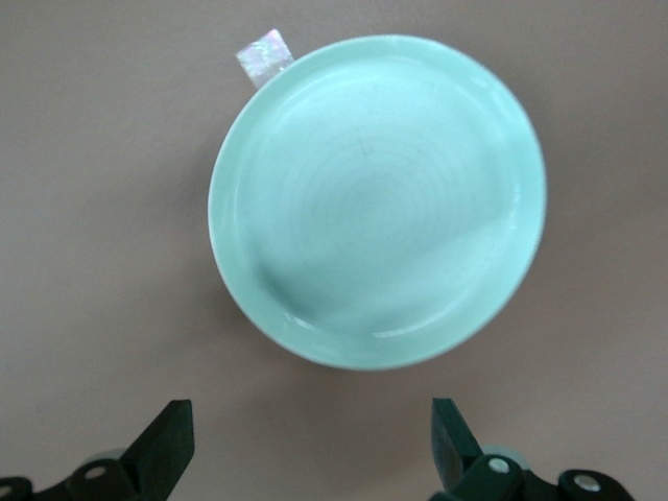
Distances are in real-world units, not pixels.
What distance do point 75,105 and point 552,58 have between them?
0.252m

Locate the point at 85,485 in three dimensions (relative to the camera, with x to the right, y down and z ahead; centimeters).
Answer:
(-6.2, 5.7, 9.8)

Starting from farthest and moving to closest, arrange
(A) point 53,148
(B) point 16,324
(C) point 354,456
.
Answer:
1. (C) point 354,456
2. (B) point 16,324
3. (A) point 53,148

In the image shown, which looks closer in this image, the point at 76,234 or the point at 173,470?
the point at 173,470

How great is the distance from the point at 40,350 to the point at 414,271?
230 millimetres

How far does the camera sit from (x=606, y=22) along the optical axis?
8.53 inches

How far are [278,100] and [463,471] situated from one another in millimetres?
182

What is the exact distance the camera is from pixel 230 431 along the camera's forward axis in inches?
10.73

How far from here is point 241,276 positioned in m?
0.230

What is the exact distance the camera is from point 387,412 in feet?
0.927

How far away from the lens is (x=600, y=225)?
25.5 centimetres

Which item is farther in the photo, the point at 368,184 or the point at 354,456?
the point at 354,456

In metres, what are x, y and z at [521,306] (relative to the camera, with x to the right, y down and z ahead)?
(0.122, 0.034, 0.267)

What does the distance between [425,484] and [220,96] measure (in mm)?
305

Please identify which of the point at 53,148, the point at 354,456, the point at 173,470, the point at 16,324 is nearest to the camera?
the point at 173,470

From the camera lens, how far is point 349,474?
29.6 centimetres

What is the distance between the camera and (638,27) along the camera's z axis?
0.219 m

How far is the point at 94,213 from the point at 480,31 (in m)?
0.229

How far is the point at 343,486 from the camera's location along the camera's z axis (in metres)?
0.300

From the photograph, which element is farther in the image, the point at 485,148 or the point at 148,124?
the point at 485,148

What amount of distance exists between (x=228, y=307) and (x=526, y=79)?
215 millimetres

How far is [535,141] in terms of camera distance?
216 millimetres

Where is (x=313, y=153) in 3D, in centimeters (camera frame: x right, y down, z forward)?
(-1.3, -5.5, 22.1)
